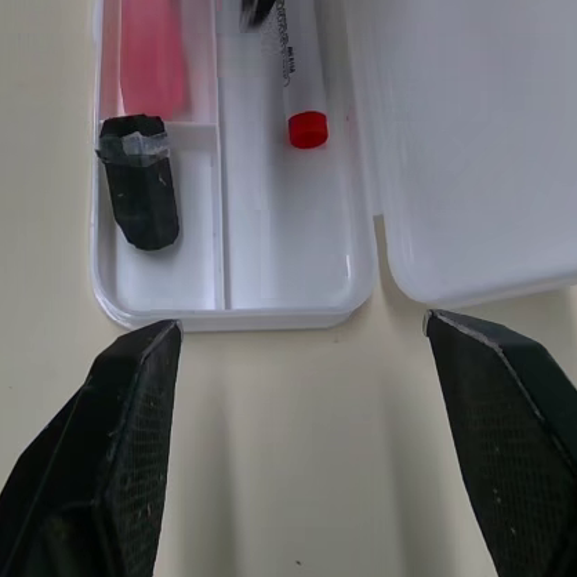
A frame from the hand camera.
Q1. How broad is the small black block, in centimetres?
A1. 1.8 centimetres

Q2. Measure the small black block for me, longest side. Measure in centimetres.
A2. 3.9 centimetres

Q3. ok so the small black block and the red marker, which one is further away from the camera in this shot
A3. The red marker

